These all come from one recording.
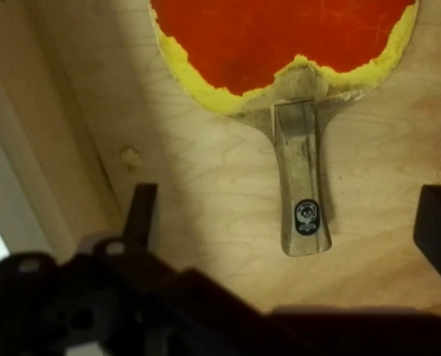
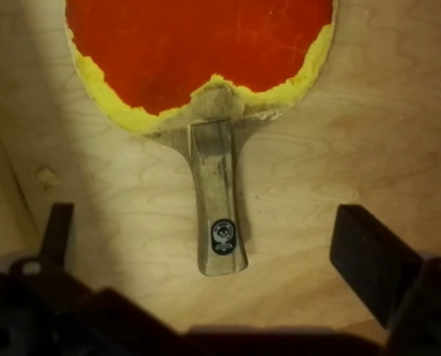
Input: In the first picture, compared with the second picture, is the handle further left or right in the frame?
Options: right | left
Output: right
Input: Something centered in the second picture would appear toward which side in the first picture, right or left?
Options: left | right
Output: right
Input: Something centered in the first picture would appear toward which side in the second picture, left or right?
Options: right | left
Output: left
